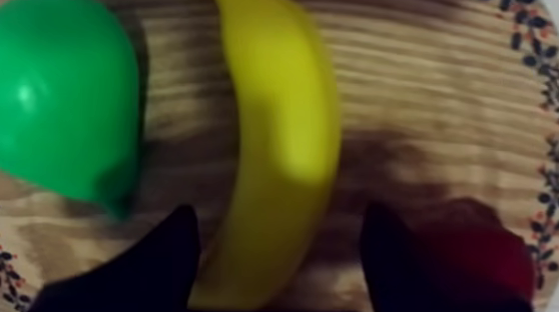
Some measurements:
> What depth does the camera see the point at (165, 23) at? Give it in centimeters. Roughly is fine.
14cm
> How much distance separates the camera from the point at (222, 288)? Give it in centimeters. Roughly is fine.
12cm
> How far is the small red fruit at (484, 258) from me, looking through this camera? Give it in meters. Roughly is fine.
0.12m
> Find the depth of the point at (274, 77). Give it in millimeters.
112mm
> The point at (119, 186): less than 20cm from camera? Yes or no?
yes
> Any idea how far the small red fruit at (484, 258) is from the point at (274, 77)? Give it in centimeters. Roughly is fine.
9cm
